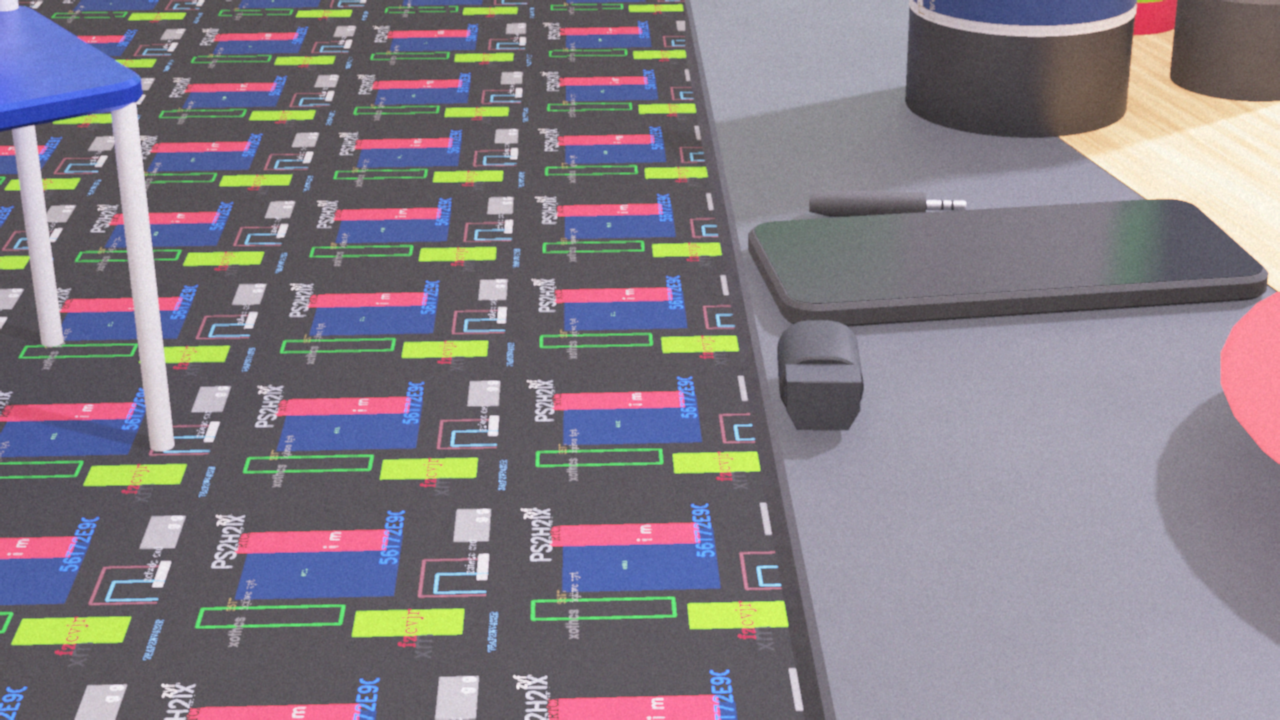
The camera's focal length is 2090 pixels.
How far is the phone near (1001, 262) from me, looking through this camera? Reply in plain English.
Approximately 663 mm.
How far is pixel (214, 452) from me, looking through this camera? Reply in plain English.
Approximately 2516 mm.
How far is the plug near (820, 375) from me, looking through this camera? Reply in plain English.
Approximately 567 mm.
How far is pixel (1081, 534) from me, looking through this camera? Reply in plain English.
Approximately 521 mm.
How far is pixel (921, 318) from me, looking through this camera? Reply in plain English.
Approximately 639 mm.
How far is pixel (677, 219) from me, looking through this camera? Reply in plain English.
Approximately 3227 mm.
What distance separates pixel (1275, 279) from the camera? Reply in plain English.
It's about 670 mm away.
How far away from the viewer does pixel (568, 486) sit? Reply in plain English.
About 2429 mm.
